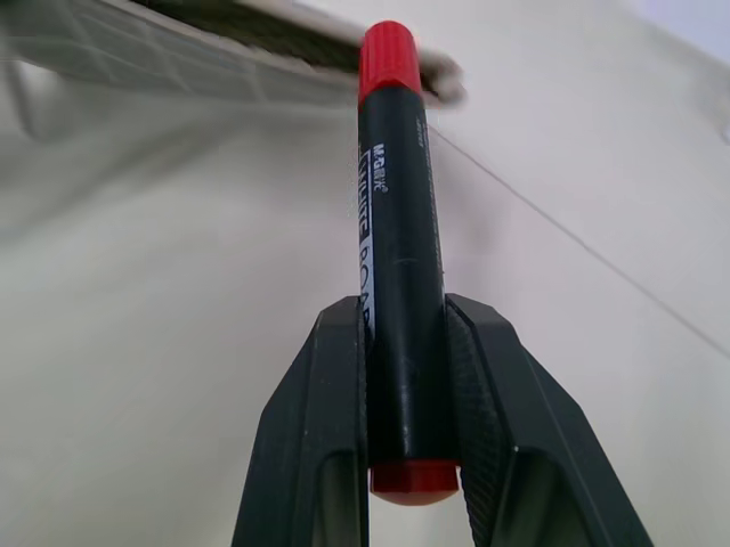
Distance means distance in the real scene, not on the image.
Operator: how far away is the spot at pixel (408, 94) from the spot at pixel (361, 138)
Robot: ~1.7 centimetres.
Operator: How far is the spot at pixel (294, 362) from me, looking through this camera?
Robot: ~7.1 centimetres.
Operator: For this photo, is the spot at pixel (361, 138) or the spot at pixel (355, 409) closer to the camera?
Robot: The spot at pixel (355, 409).
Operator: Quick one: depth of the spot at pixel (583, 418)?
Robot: ~6.1 centimetres.
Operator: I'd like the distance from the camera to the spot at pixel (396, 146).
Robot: ~10.5 centimetres.
